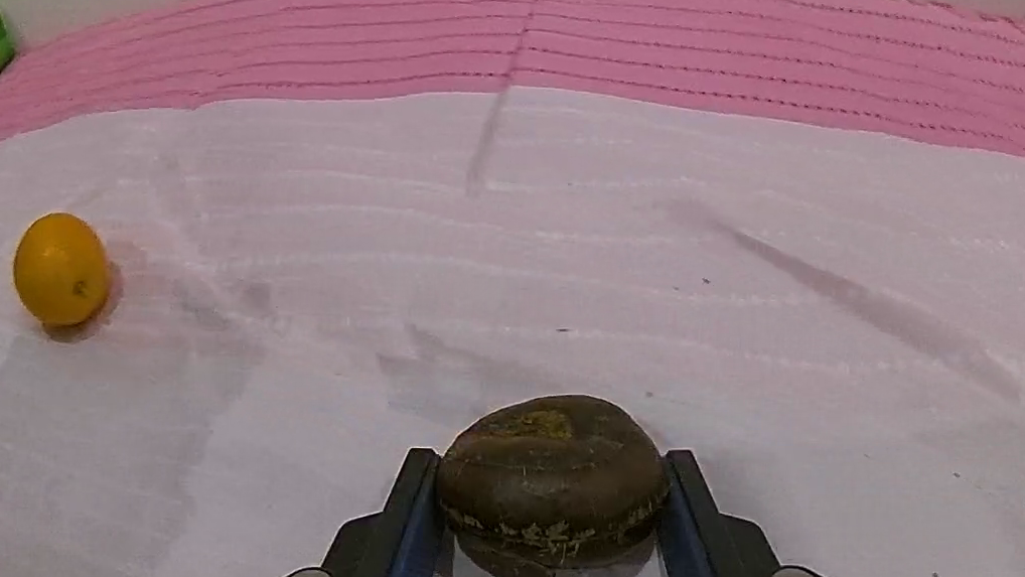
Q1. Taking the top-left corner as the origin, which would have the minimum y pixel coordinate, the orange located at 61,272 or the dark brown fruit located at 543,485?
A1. The orange.

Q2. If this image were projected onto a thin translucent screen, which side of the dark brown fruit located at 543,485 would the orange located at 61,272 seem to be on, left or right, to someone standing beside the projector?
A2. Left.

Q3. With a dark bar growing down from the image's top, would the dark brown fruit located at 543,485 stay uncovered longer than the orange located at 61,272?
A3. Yes.

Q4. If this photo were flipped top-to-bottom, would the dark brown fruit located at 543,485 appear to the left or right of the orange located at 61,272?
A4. Right.

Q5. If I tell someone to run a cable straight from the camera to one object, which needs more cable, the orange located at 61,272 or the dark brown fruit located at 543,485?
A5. The orange.

